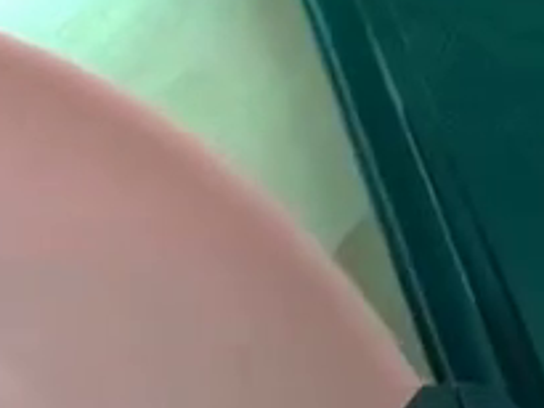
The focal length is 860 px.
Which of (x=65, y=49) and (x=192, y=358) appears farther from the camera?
(x=65, y=49)

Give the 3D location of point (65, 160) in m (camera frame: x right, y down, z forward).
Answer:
(-0.030, -0.006, 0.135)

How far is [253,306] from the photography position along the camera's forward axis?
0.410ft

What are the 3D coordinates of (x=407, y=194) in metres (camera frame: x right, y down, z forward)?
(0.024, -0.002, 0.148)

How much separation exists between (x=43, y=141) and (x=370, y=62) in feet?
0.20

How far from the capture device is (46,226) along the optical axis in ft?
0.44

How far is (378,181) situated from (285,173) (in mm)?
16

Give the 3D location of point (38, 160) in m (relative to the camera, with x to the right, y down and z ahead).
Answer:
(-0.034, -0.006, 0.135)

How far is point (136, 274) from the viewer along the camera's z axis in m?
0.13

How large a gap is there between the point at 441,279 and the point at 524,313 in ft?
0.05

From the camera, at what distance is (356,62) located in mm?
163

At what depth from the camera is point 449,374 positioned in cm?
13.2

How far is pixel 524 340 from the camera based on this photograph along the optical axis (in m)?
0.14

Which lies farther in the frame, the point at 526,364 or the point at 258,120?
the point at 258,120

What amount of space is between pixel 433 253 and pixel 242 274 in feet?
0.12

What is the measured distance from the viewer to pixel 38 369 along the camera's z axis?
128 millimetres

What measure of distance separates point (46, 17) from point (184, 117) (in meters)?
0.03

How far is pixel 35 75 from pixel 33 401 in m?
0.05

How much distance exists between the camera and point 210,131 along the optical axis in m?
0.16

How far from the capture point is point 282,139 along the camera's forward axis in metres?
0.15
